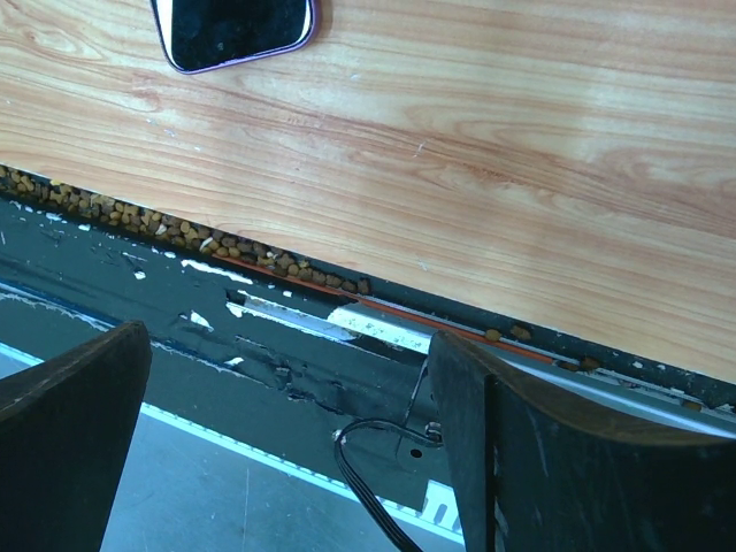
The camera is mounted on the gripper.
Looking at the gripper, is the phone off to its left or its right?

Left.

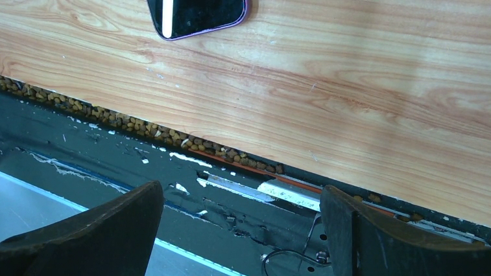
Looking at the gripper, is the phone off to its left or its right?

Left.

